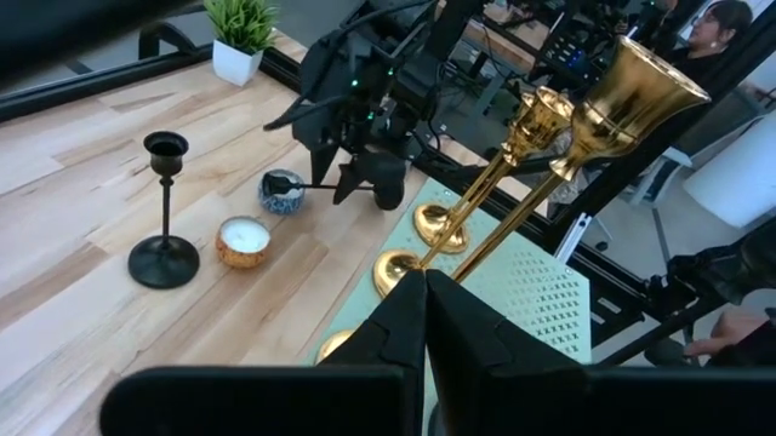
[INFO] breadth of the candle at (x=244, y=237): 58 millimeters
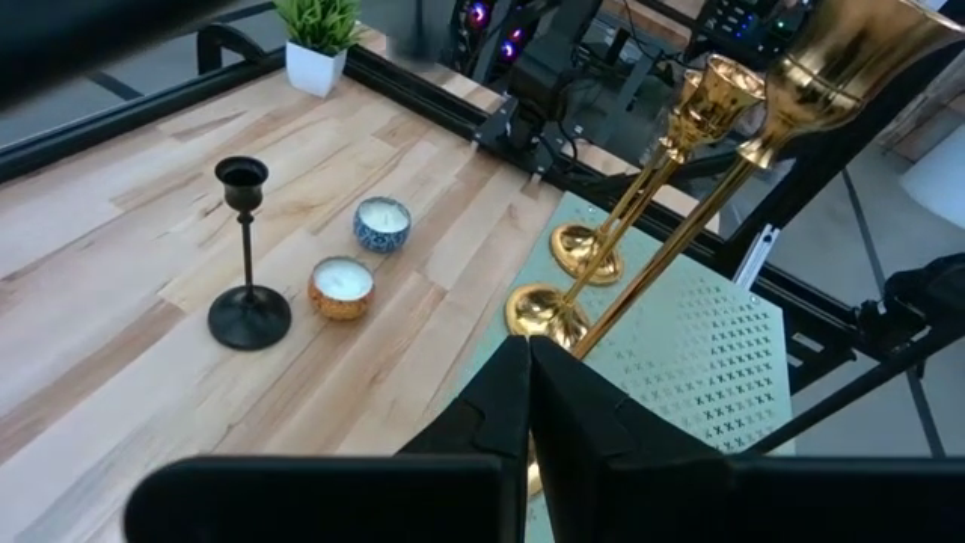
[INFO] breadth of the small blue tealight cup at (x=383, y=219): 62 millimeters
